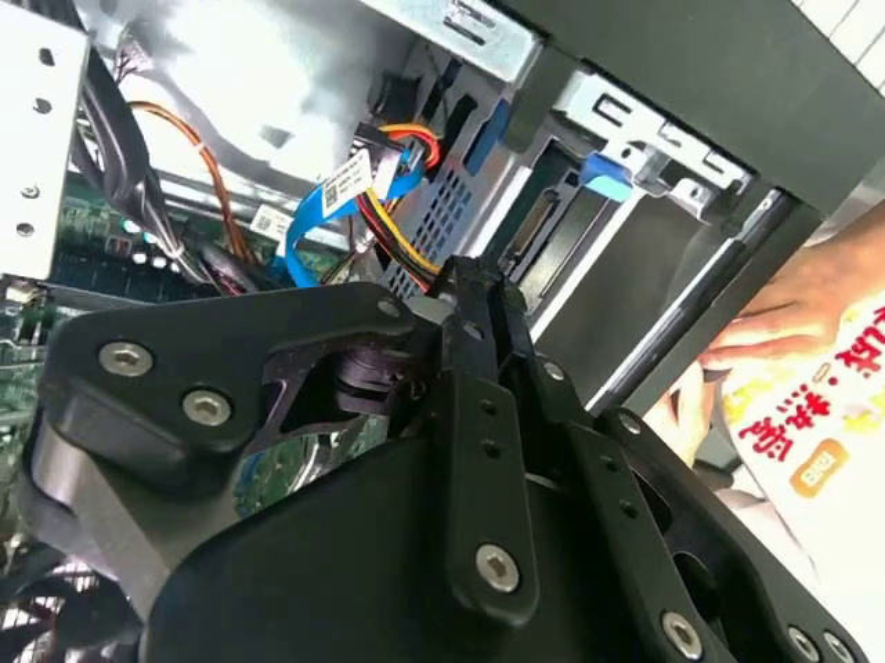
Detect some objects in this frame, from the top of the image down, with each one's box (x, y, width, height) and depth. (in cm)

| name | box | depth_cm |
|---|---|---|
| black cable bundle | [24, 0, 190, 283] | 16.2 |
| green circuit board | [0, 175, 339, 357] | 26.5 |
| black cable bundle | [187, 232, 98, 62] | 24.7 |
| green circuit board | [234, 416, 153, 101] | 37.3 |

